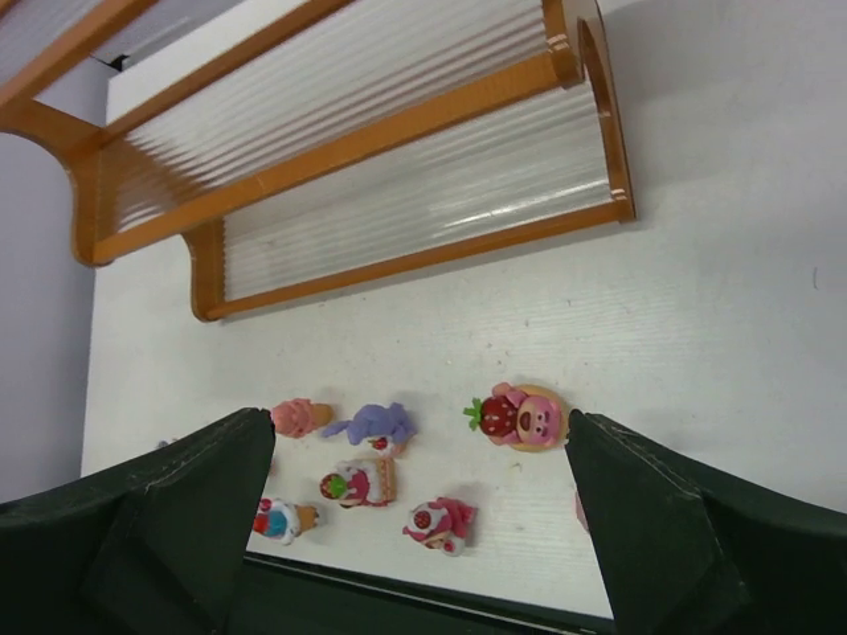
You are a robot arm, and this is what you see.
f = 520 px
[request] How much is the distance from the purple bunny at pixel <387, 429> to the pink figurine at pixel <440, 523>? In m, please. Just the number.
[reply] 0.089
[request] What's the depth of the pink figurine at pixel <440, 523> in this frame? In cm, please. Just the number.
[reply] 40.6
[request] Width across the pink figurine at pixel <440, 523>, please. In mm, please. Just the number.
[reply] 50
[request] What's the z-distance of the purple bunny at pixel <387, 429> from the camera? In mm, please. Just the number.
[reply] 449
